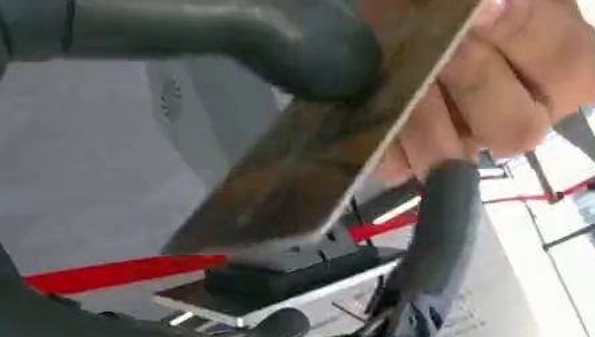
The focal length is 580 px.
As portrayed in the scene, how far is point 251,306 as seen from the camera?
1045 mm

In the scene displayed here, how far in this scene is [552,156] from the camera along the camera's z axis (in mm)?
3874

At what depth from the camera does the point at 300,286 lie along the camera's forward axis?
1105 millimetres

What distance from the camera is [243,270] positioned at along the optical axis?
120.5cm
